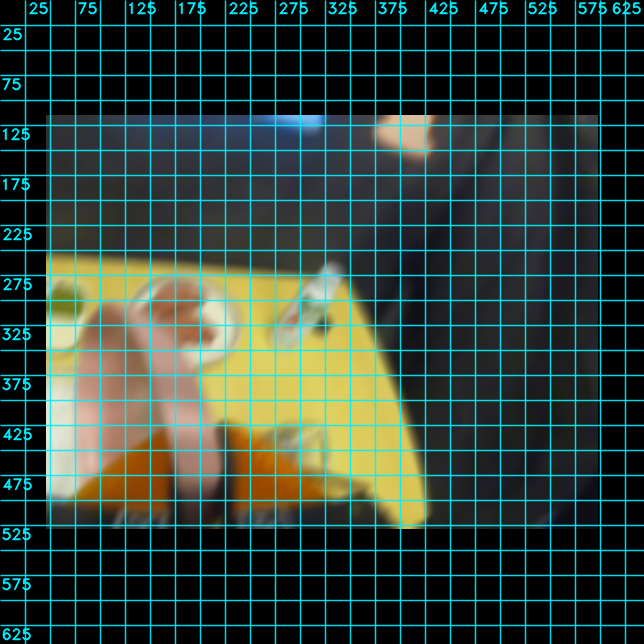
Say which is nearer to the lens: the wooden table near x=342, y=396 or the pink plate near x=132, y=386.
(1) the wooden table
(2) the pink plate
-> (2) the pink plate
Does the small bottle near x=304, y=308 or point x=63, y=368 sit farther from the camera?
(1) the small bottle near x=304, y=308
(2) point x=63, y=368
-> (1) the small bottle near x=304, y=308
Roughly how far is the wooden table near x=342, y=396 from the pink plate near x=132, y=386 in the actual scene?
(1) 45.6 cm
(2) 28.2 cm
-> (1) 45.6 cm
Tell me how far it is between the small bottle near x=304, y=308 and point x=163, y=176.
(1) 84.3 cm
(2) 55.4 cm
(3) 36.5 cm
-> (3) 36.5 cm
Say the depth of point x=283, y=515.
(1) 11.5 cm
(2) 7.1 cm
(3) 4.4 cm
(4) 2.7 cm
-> (2) 7.1 cm
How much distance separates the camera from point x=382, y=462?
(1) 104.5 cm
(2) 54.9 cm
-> (2) 54.9 cm
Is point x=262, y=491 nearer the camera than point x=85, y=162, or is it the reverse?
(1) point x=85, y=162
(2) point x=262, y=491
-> (2) point x=262, y=491
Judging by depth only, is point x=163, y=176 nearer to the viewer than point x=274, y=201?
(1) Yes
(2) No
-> (1) Yes
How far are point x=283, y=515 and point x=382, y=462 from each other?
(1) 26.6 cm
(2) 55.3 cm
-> (2) 55.3 cm
